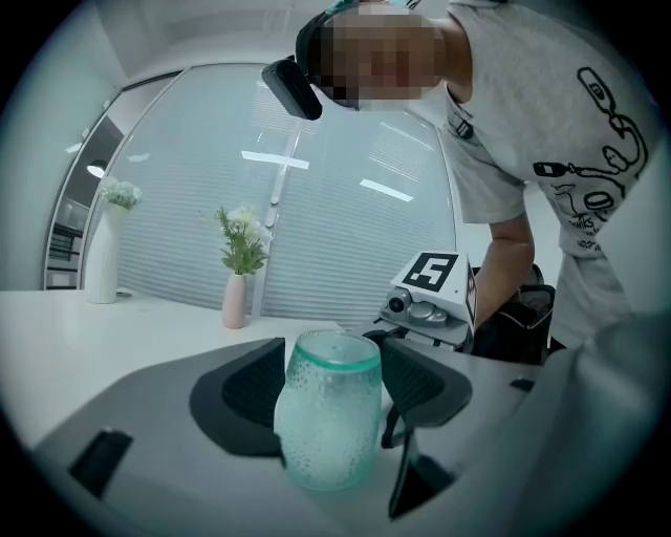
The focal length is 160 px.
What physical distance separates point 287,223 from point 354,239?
0.287 m

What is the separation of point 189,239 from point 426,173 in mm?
1324

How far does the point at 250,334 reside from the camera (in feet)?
1.008

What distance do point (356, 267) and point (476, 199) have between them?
138.1 cm

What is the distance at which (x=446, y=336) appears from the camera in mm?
122

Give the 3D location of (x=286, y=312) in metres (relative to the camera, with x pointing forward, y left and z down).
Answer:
(0.565, 0.181, 0.172)

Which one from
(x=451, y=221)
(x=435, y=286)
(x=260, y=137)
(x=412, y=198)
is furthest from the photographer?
(x=451, y=221)

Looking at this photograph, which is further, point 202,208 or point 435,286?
point 202,208

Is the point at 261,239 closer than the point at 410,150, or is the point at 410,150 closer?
the point at 261,239

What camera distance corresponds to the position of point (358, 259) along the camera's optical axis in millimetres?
674

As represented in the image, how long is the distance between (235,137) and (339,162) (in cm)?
50.5

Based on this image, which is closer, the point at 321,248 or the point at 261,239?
the point at 261,239

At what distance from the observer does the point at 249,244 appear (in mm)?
380

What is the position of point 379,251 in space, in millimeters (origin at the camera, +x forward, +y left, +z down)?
(710, -201, -69)

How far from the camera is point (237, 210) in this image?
0.360m

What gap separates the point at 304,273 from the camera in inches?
23.55

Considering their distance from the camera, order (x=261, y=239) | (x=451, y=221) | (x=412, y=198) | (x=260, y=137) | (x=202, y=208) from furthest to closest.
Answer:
(x=451, y=221)
(x=412, y=198)
(x=260, y=137)
(x=202, y=208)
(x=261, y=239)

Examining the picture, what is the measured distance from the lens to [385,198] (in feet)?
2.454

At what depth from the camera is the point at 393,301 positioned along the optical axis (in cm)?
17.1

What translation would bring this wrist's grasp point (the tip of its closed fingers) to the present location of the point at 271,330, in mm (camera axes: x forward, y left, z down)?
(242, 163, 104)

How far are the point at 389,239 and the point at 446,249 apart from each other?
1.478ft

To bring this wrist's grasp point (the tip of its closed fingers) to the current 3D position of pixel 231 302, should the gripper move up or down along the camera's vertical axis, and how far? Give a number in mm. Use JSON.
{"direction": "down", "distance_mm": 31}

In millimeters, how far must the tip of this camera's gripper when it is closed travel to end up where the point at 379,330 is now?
78

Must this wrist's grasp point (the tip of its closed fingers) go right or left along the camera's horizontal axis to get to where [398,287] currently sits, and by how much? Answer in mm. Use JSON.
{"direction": "right", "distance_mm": 65}

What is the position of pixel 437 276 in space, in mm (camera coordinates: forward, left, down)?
(149, -107, 11)

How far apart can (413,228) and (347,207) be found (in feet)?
1.276

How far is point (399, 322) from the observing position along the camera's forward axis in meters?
0.164
